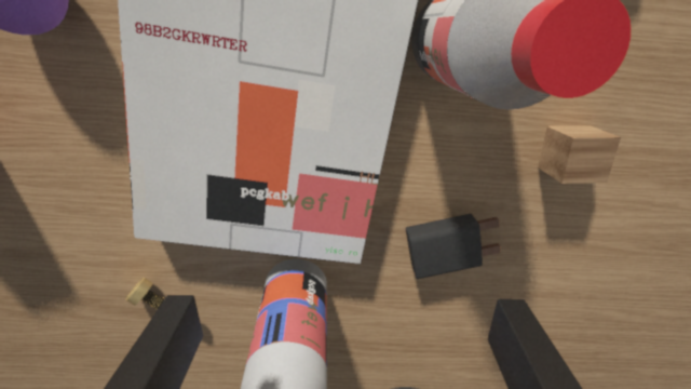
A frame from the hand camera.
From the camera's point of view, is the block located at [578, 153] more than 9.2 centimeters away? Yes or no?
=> yes
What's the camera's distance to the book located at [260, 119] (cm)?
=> 20.9 centimeters
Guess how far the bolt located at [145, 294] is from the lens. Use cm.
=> 26.9 centimeters
